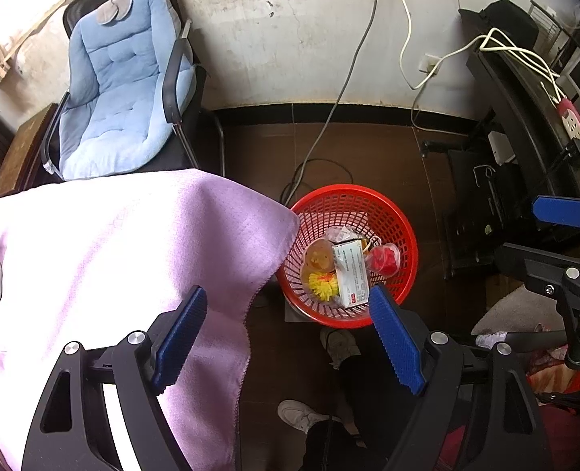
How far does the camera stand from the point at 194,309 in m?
0.103

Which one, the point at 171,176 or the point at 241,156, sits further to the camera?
the point at 241,156

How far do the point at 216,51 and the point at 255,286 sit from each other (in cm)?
88.0

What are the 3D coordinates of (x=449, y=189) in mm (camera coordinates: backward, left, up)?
(-948, -726, 200)

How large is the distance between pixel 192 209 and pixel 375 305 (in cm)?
12.3

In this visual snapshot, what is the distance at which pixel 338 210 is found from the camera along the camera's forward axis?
41.8 cm

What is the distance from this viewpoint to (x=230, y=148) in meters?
1.067

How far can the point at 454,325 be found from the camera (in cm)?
80.6

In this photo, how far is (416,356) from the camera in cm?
6.7

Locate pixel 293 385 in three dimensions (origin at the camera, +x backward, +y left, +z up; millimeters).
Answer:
(-783, -12, -547)

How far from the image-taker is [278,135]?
1076mm

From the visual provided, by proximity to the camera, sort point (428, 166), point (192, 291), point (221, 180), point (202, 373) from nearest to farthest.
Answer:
1. point (192, 291)
2. point (202, 373)
3. point (221, 180)
4. point (428, 166)

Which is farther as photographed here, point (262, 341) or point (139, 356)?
point (262, 341)

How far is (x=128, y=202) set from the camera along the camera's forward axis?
14.6 centimetres

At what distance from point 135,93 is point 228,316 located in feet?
2.605

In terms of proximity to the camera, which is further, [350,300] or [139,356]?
[350,300]

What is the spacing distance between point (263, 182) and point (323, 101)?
45.1 centimetres

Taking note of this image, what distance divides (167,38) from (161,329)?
756 millimetres

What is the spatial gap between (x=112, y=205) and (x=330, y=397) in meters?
0.910

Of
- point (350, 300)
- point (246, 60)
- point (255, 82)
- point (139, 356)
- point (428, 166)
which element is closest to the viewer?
point (139, 356)

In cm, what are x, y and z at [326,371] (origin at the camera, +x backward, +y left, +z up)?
(-78.8, -13.0, -49.0)

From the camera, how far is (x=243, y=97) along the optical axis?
93.5 cm

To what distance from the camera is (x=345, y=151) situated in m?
1.033
